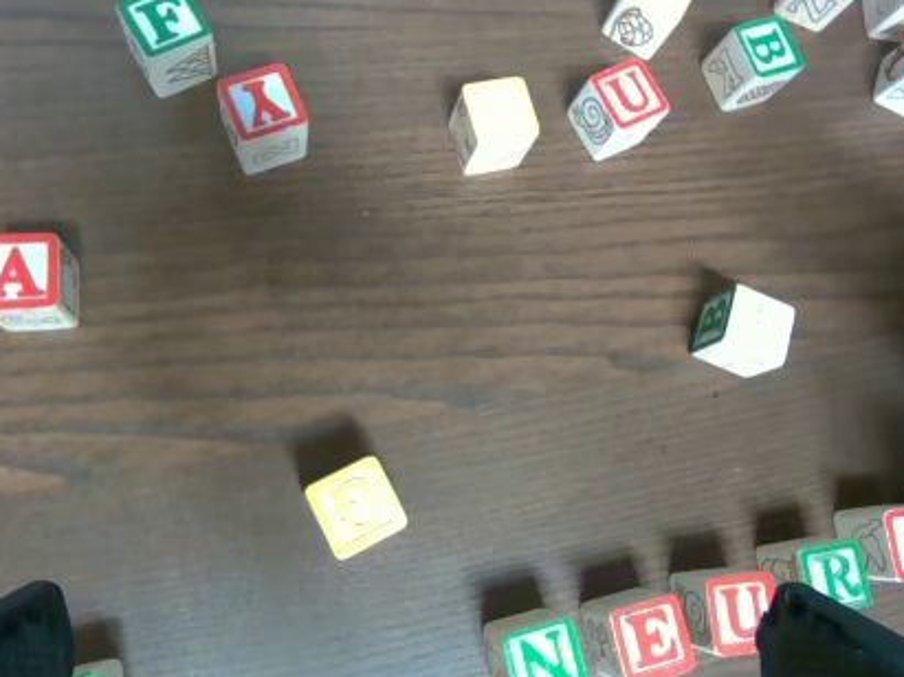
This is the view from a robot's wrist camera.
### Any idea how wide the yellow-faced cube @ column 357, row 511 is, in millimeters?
30 millimeters

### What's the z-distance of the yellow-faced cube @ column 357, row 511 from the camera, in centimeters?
27.0 centimeters

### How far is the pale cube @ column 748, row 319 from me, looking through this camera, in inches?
12.4 inches

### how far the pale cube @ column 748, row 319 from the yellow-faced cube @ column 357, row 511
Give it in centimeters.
19.1 centimeters

